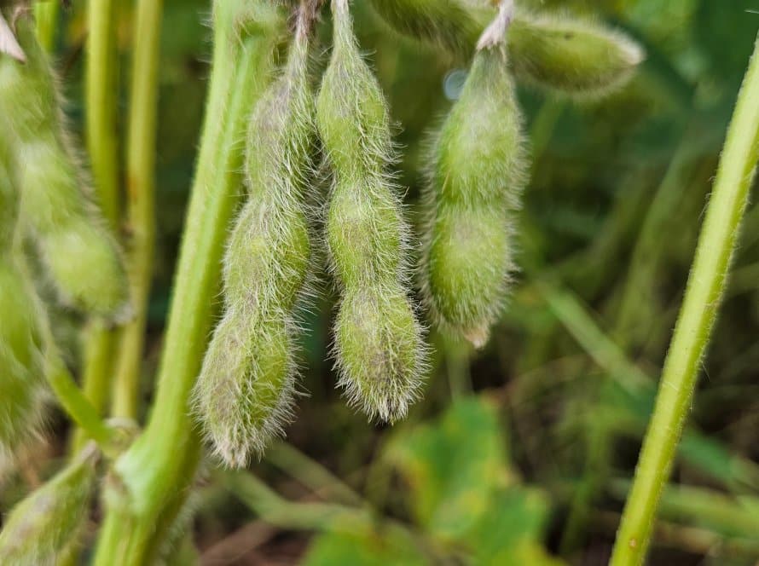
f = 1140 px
<question>Based on this photo, what's the distance between the spot at pixel (467, 241) and the green soybean pod at (263, 274)?
A. 27 mm
B. 42 mm</question>
<answer>A. 27 mm</answer>
<question>How far is it from the spot at pixel (61, 173) over to the spot at pixel (458, 205)?
A. 78 mm
B. 50 mm</question>
<answer>B. 50 mm</answer>
<question>Please verify whether the lens is less than 200 mm from the green soybean pod at (263, 274).
A. Yes
B. No</question>
<answer>A. Yes</answer>
<question>Distance of the spot at pixel (467, 241) from the lens?
A. 215 mm
B. 140 mm</question>
<answer>B. 140 mm</answer>
<question>Quick one: depth of the spot at pixel (479, 251)?
A. 71 mm
B. 273 mm
C. 140 mm
D. 36 mm</question>
<answer>C. 140 mm</answer>
<question>Give the depth of the spot at pixel (458, 205) relative to the camera.
A. 76 mm
B. 142 mm
C. 264 mm</question>
<answer>B. 142 mm</answer>
